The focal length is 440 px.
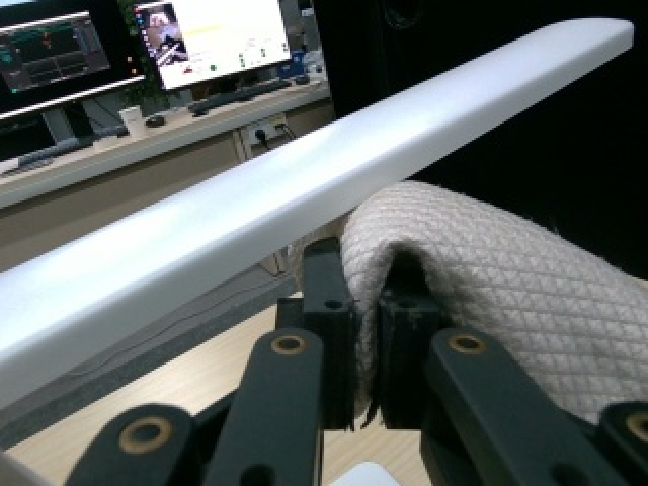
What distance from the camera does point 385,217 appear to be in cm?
9.3

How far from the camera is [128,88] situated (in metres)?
1.858

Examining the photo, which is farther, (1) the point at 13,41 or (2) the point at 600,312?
(1) the point at 13,41

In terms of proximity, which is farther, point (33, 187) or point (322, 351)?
point (33, 187)

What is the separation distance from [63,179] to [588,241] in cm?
163.4

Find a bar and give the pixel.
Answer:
[221, 221]

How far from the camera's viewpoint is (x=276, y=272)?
6.702 feet

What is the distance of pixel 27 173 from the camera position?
1.419m

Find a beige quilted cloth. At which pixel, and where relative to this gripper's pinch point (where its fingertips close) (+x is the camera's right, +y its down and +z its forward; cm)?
(535, 304), offset (3.3, 0.4, -3.0)

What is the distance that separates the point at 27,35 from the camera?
1588mm

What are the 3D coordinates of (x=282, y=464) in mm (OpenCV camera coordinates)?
(-5, 24, 48)

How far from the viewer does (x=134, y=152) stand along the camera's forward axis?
1490 mm

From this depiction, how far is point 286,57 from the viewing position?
6.652 ft

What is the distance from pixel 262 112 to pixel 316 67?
0.494m

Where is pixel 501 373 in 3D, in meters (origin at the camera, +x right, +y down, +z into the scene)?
(0.026, 0.019, 0.064)

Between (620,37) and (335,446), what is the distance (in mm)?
359

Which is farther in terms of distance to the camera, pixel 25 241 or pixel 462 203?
pixel 25 241

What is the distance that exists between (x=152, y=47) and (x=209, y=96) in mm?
312

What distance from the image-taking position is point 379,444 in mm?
386
